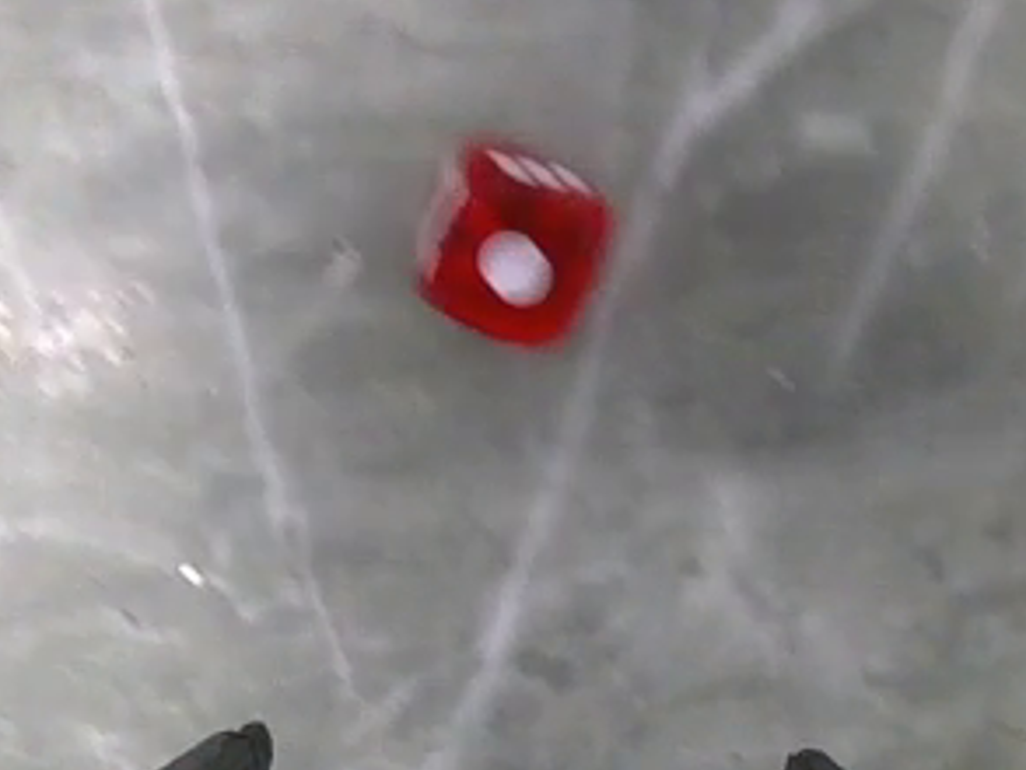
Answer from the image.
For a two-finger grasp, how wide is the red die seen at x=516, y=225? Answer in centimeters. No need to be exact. 2 centimeters
